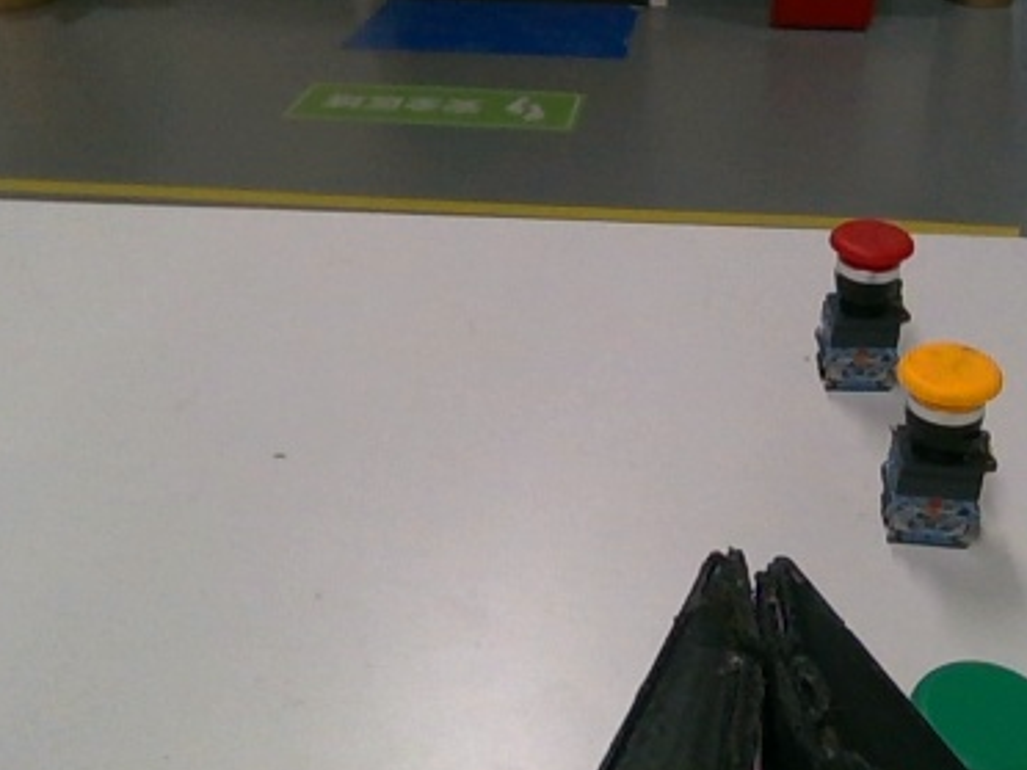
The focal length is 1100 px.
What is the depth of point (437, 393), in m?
0.515
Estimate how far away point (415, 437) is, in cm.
48.6
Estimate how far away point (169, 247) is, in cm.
63.6
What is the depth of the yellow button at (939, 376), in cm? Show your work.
Physical size ≈ 3.7 cm
Edge pixels: (898, 376), (1000, 376)
Apparent size = 1000 - 898 = 102 px
Depth = focal length · physical size / apparent size = 1100 · 3.7 / 102 = 39.9 cm
